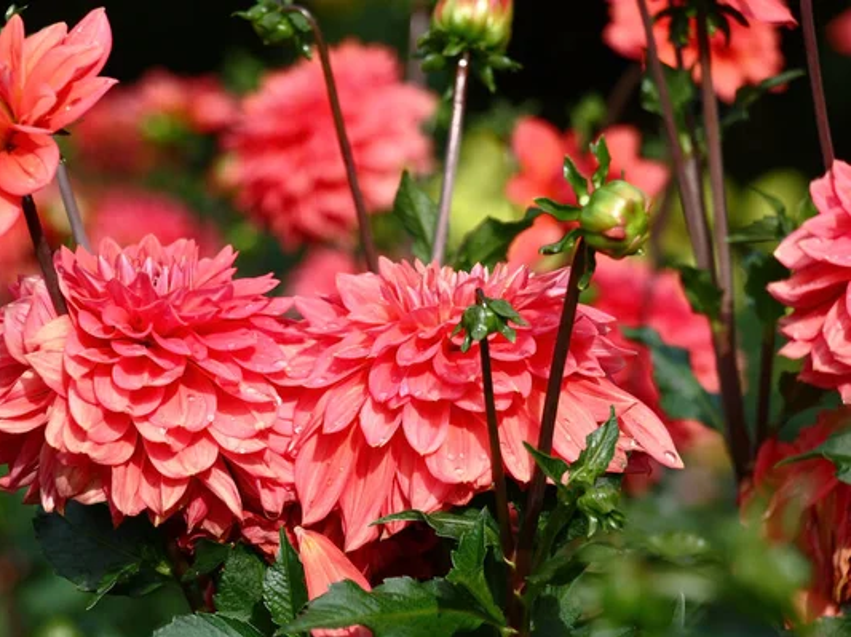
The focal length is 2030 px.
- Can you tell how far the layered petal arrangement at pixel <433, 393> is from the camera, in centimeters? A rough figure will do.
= 67
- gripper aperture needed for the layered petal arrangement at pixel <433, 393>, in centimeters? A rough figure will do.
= 11
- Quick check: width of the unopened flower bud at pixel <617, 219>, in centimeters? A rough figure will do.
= 2
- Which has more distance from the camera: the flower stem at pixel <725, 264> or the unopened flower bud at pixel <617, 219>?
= flower stem
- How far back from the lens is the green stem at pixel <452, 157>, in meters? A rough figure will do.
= 0.87
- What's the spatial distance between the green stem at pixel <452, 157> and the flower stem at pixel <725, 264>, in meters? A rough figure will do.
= 0.13
